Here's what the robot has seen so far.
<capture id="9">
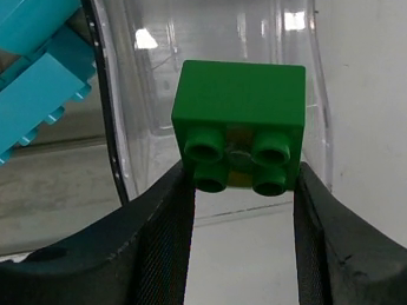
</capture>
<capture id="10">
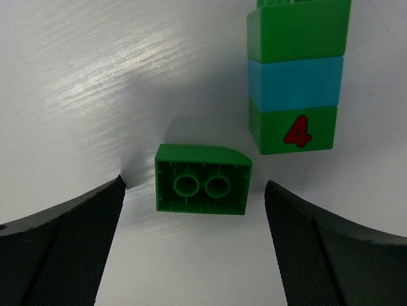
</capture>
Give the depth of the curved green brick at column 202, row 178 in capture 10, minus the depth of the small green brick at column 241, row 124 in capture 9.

2.3 centimetres

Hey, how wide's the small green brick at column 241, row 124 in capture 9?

3.1 centimetres

